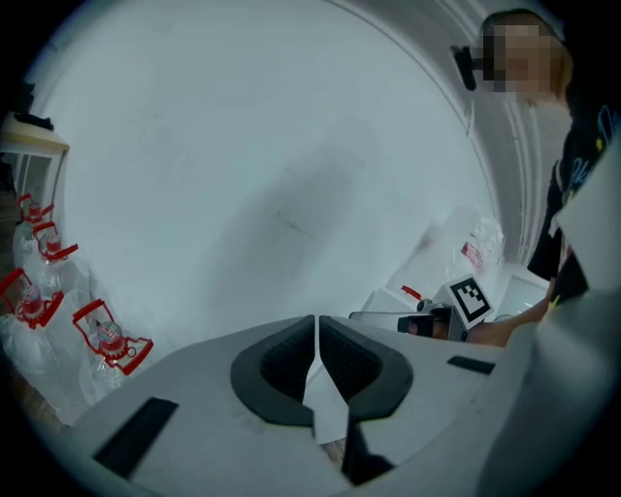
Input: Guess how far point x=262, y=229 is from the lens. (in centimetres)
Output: About 40.2 centimetres from the camera.
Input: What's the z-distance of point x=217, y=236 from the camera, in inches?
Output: Roughly 14.5 inches from the viewpoint.
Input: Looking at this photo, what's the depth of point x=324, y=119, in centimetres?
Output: 37.6 centimetres.
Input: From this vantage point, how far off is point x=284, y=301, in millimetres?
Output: About 469 millimetres.
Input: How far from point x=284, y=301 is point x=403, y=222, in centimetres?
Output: The distance is about 53.2 centimetres.
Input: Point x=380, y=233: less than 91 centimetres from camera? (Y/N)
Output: Y
